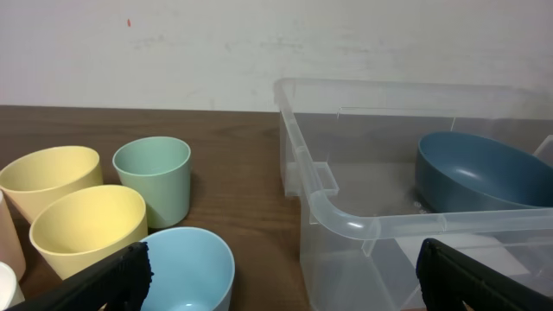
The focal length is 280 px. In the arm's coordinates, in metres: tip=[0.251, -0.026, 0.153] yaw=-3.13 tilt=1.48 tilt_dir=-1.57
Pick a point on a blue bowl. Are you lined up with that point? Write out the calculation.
Blue bowl: pixel (479, 173)
Going straight down, the gripper lands: below the image
Offset right in the image ≈ 0.306 m
Offset up in the image ≈ 0.269 m
Image right, in the arm's axes = (cos(yaw), sin(yaw)) = (cos(-3.13), sin(-3.13)) = (-1.000, -0.012)
Image up, in the arm's axes = (-sin(yaw), cos(yaw)) = (0.012, -1.000)
Move = offset right × image right + offset up × image up = 0.306 × (-1.000, -0.012) + 0.269 × (0.012, -1.000) = (-0.303, -0.273) m
New position = tip + move = (0.251, -0.026) + (-0.303, -0.273) = (-0.052, -0.299) m
Length of the move = √((-0.303)² + (-0.273)²) = 0.408 m
Lined up (within 0.02 m)? 0.408 ≥ 0.02, so no
